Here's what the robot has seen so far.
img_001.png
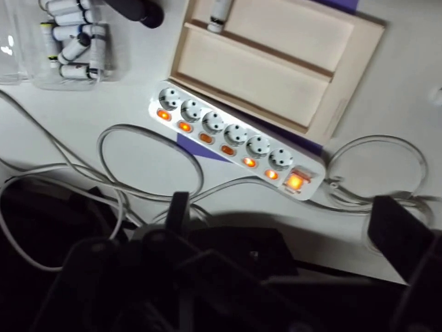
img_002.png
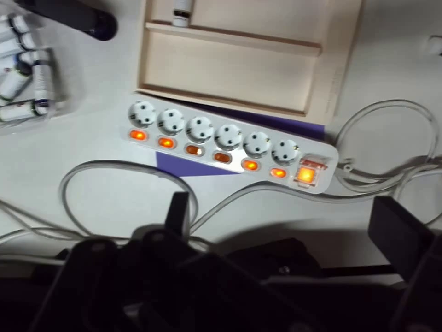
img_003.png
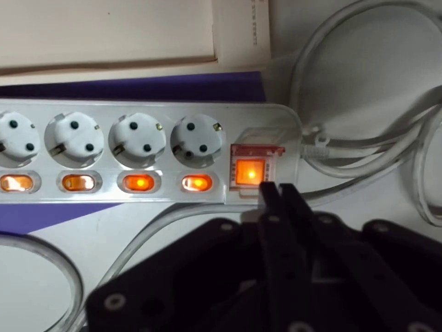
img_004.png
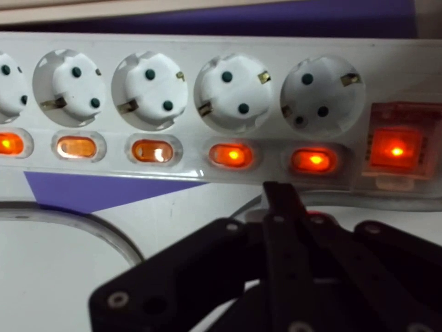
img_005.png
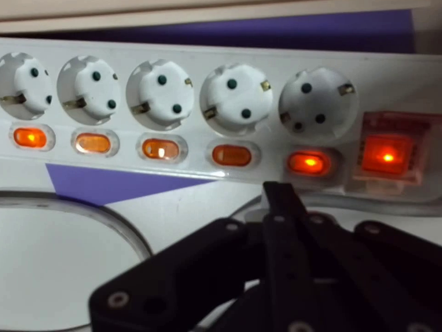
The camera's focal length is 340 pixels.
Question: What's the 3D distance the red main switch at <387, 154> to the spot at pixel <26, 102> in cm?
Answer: About 21.9 centimeters, straight-line.

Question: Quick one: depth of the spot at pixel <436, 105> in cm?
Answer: That's 16.4 centimeters.

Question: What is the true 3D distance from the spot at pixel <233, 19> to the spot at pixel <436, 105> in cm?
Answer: That's roughly 11.0 centimeters.

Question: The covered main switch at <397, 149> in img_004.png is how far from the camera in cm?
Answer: 16.7 centimeters or so.

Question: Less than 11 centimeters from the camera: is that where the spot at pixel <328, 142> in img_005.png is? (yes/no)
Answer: no

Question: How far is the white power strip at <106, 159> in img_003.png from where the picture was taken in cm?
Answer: Roughly 23.5 centimeters.

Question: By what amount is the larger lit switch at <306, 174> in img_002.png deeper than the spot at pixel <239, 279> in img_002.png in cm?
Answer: It's 39.6 centimeters farther away.

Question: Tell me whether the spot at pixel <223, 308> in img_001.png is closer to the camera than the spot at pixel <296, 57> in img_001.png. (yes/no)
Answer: yes

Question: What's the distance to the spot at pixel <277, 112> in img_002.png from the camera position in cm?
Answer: 47.9 centimeters from the camera.

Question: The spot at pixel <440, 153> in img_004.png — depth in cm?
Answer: Around 16.2 centimeters.

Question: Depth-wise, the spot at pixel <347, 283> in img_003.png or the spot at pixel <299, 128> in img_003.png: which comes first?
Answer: The spot at pixel <347, 283> in img_003.png.

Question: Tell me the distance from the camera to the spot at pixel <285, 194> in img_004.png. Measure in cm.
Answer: I'd say 15.3 centimeters.

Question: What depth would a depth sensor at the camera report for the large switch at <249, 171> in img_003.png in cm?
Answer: It's 24.8 centimeters away.

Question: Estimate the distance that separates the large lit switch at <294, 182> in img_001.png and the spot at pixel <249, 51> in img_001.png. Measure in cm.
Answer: My estimate is 22.3 centimeters.

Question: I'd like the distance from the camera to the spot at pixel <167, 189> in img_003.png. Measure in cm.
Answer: Roughly 24.6 centimeters.

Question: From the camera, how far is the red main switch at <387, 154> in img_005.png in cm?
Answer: I'd say 17.7 centimeters.

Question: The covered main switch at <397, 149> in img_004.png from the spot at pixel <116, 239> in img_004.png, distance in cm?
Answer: Roughly 18.3 centimeters in a straight line.

